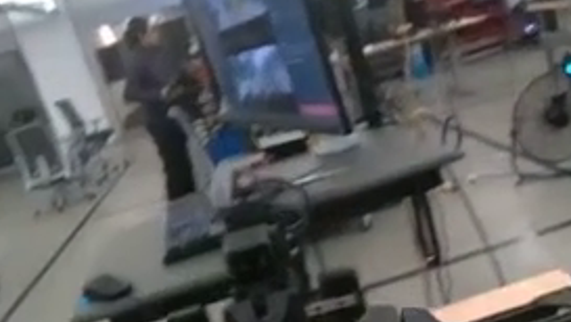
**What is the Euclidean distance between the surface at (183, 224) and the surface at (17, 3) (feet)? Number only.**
13.8

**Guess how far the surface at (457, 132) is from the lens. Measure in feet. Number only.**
16.2

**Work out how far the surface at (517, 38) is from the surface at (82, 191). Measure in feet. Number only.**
12.1

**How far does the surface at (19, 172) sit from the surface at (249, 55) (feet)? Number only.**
15.0

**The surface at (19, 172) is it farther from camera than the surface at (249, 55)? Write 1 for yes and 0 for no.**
1

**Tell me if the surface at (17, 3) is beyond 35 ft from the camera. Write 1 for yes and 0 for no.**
0

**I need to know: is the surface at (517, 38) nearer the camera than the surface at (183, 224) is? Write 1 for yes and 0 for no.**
0

